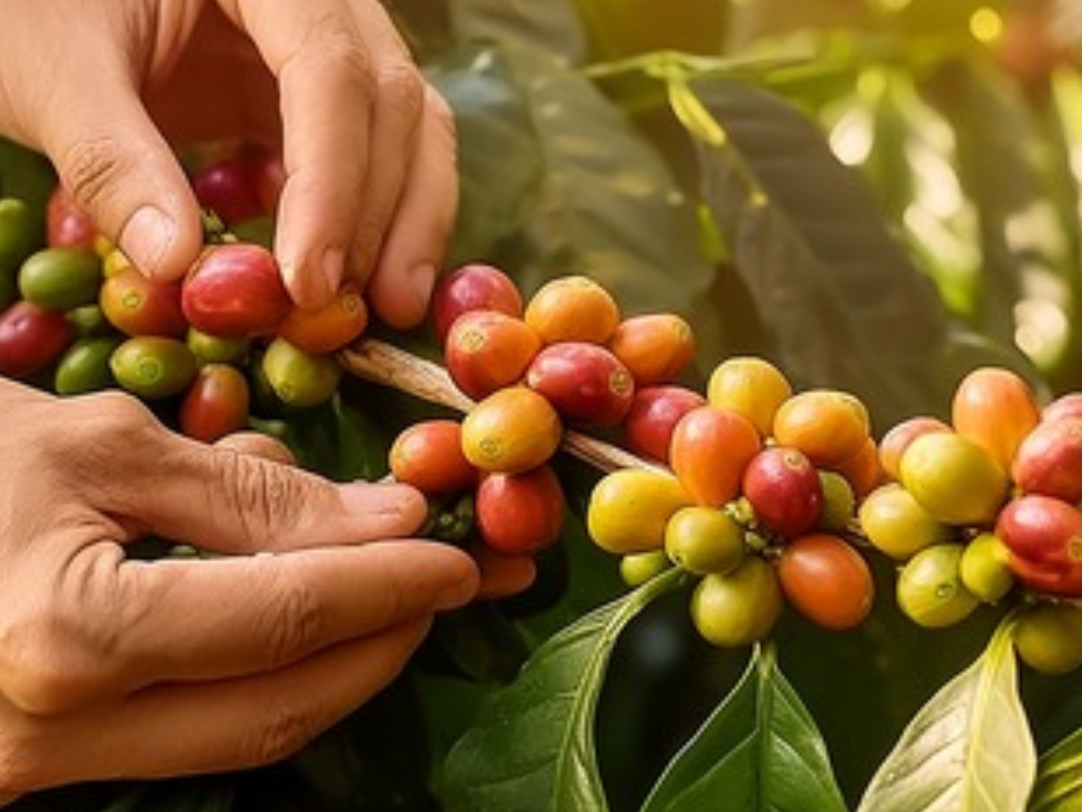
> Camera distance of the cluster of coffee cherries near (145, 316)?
approximately 0.806 m
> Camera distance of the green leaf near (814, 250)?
approximately 0.909 m
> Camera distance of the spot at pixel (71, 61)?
approximately 0.843 m
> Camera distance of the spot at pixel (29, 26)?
approximately 0.863 m
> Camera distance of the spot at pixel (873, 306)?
approximately 0.906 m
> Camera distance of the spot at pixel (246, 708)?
approximately 0.729 m
